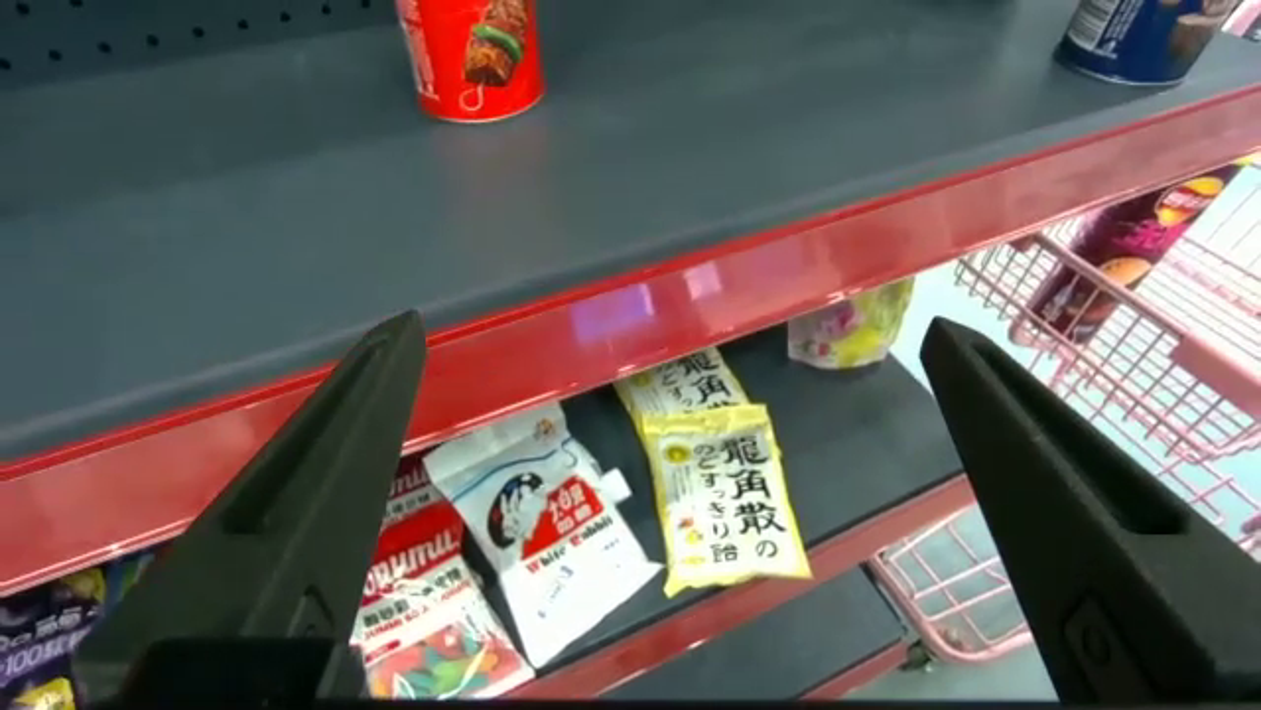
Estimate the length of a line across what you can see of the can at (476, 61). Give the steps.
Physical size ≈ 6.1 cm
Opposite edges: (412, 61), (538, 61)
Size in the image = 538 − 412 = 126 px
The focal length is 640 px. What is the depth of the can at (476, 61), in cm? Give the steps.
Distance from the camera = focal length × physical size ÷ size in the image = 640 × 6.1 ÷ 126 = 31.0 cm
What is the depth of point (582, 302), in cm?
24.0
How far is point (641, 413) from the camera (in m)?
0.686
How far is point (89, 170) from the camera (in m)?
0.306
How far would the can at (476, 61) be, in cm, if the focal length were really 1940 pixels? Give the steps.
Distance from the camera = focal length × physical size ÷ size in the image = 1940 × 6.1 ÷ 126 = 93.9 cm
